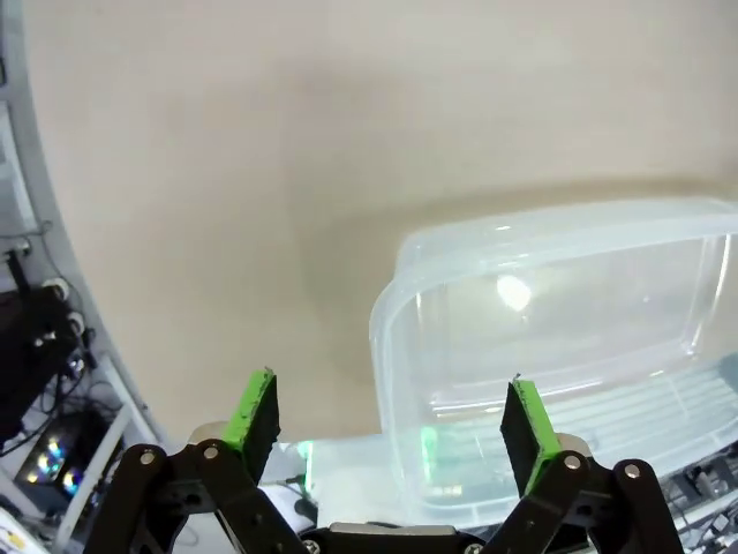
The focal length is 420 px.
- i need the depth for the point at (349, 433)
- 0.348 metres
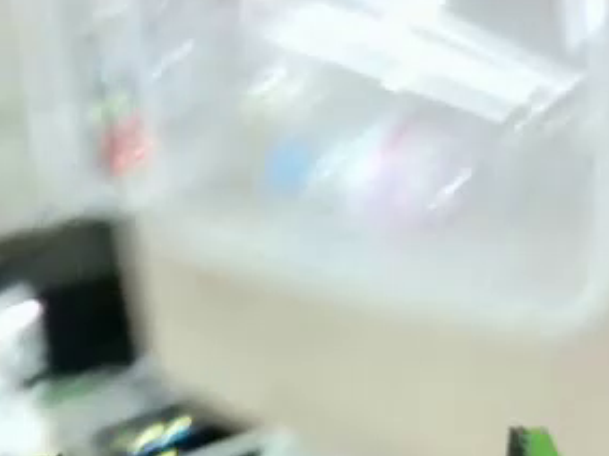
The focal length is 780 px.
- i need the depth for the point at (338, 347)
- 0.701 metres
